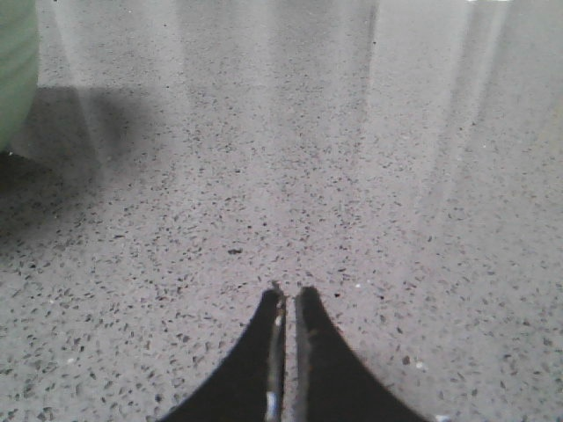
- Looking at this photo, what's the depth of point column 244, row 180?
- roughly 23.6 centimeters
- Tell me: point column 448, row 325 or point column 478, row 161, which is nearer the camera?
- point column 448, row 325
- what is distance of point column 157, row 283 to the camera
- roughly 17.6 centimeters
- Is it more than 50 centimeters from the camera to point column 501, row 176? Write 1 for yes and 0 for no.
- 0
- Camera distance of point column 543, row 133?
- roughly 28.0 centimeters
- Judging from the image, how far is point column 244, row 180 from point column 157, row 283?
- roughly 8.1 centimeters
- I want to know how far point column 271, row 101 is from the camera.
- roughly 31.9 centimeters
